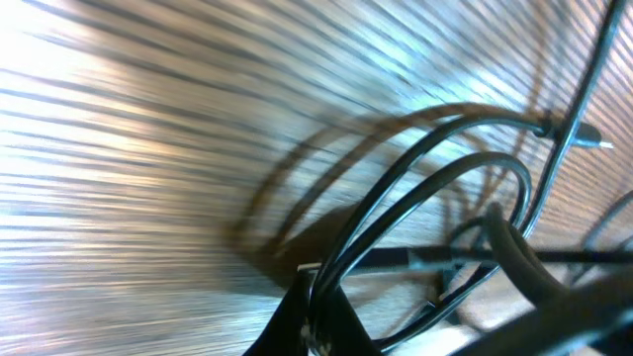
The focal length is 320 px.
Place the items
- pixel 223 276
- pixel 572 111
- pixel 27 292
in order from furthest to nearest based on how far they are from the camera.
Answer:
1. pixel 572 111
2. pixel 223 276
3. pixel 27 292

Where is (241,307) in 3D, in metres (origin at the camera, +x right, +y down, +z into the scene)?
(-0.021, 0.037, 0.091)

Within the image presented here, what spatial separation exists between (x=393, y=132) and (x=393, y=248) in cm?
4.5

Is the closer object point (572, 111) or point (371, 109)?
point (371, 109)

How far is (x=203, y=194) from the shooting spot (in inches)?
2.56

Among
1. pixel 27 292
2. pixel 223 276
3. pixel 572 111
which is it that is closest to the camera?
pixel 27 292

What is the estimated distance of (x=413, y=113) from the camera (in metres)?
0.077

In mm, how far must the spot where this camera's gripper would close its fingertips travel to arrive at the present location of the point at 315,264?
9

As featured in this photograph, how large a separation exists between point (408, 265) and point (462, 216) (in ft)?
0.088

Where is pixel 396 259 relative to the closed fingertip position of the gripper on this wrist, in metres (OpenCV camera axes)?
(0.027, -0.007, 0.010)

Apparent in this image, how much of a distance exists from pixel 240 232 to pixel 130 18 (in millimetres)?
47

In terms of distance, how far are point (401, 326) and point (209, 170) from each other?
123mm

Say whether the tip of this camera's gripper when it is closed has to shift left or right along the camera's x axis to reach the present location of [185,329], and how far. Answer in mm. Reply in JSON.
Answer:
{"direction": "left", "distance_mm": 35}

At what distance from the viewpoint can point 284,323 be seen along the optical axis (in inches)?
2.51

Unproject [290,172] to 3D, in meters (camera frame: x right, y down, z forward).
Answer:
(-0.006, -0.001, 0.071)

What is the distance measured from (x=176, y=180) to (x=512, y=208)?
12.7cm

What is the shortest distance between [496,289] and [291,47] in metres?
0.183

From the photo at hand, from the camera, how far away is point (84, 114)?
4.8 cm

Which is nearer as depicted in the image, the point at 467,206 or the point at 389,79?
the point at 389,79

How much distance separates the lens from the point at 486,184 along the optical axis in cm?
10.9

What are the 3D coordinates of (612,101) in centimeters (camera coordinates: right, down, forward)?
(10.7, -2.8, 11.5)

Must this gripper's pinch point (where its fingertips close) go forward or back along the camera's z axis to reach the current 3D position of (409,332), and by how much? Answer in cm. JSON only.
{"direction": "forward", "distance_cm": 5.0}

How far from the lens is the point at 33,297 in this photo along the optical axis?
62 mm

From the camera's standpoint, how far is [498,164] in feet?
0.333

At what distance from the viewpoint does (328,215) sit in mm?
85

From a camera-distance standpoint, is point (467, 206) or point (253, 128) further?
point (467, 206)

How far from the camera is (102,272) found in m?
0.065
